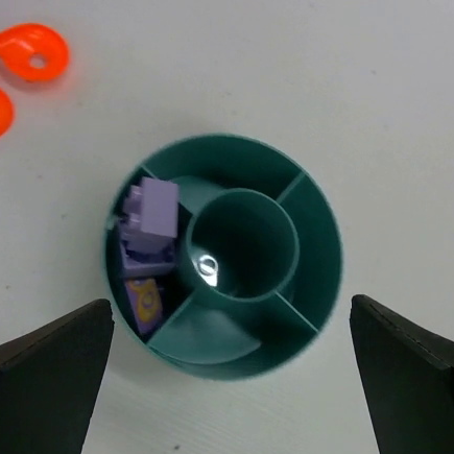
Q1. How far is it, along the gripper's heading, from the fingertips to the purple brick seen at (149, 223)? Give it in centimetres.
A1. 6.9

Q2. Tell me which way, left or right, the TCP should go for the purple brick seen at (149, 223).
A2. left

Q3. Would the hand remain short of the round teal plastic compartment dish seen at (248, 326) following a 4 cm forward move along its axis?
A3. Yes.

Q4. How big is the sideways gap from the hand to the round teal plastic compartment dish, and which way? Give it in centimetres. Count right as positive.
A4. +0.8

